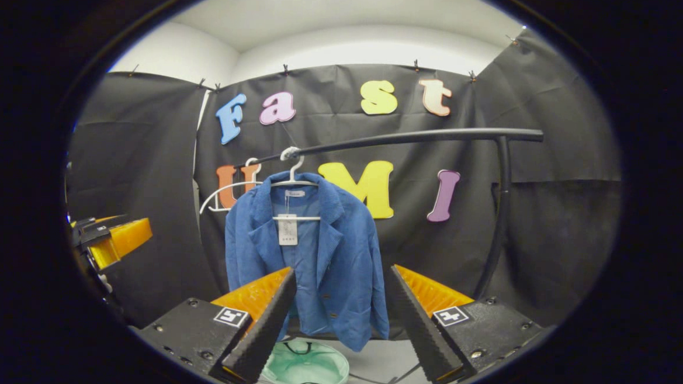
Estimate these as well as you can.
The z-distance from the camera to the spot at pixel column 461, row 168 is 0.820 meters.
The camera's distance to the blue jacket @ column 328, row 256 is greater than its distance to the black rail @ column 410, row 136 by 0.161 meters.
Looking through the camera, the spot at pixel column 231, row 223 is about 0.440 meters away.
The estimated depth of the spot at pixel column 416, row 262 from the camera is 0.919 meters.
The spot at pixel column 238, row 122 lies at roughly 0.940 meters from the camera.
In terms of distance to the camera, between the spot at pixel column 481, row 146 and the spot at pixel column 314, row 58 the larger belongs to the spot at pixel column 314, row 58.
